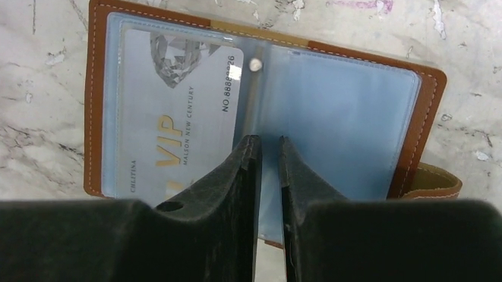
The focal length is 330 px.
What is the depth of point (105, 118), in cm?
16.5
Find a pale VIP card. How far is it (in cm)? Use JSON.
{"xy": [181, 70], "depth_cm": 14.9}
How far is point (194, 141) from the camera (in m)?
0.157
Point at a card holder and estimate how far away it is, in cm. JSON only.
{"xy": [183, 95], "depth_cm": 15.2}
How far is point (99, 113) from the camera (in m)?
0.166
